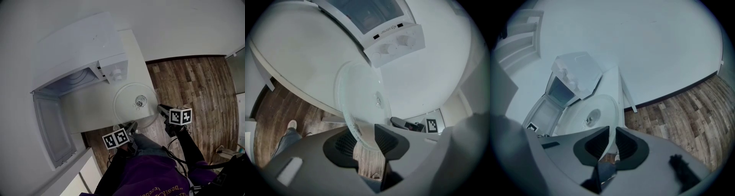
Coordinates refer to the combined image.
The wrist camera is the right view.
Input: what is distance of the plate at column 590, row 115 to the camera
Give it in inches. Round it.
Output: approx. 8 inches
Input: How far away from the viewer does the surface at column 591, row 53 sit, in inches? Round it.
Output: approx. 17 inches
Input: Give me the range from the camera to the surface at column 656, row 65. Give it in inches. Round it.
Output: approx. 18 inches
Input: Compute the depth of the surface at column 624, row 85 in camera coordinates. Give it in inches. Round it.
Output: approx. 24 inches
Input: How far into the scene is the surface at column 591, row 59, counting from the camera, in inches? Round it.
Output: approx. 16 inches
Input: depth from camera for the surface at column 576, row 75
Give it in inches. Round it.
Output: approx. 9 inches
Input: What's the depth of the surface at column 609, row 115 in this frame, in inches? Round it.
Output: approx. 6 inches
Input: Quick check: how far is the surface at column 591, row 53 from the plate at column 590, row 115, in inches? Round it.
Output: approx. 21 inches
